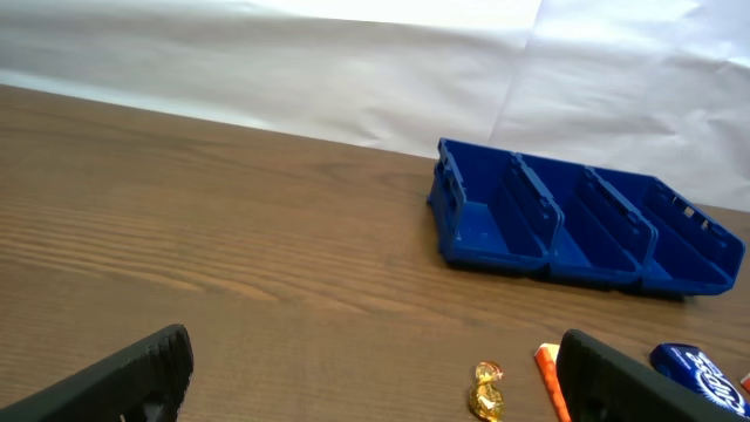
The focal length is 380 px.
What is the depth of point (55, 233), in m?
0.337
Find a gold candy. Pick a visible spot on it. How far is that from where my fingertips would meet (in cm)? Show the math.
Where the fingertips would meet: pixel (367, 352), depth ≈ 9.6 cm
Gold candy: pixel (485, 396), depth ≈ 26.1 cm
Forward = object depth − fingertip depth = 26.1 − 9.6 = 16.5 cm
Right of the fingertips ≈ 8.2 cm
Down from the fingertips ≈ 9.2 cm
Total distance = √(forward² + right² + down²) = √(16.5² + 8.2² + 9.2²) = 20.6 cm
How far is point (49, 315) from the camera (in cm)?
26.8
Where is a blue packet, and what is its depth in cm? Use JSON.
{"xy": [681, 362], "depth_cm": 30.3}
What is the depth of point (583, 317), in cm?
36.9
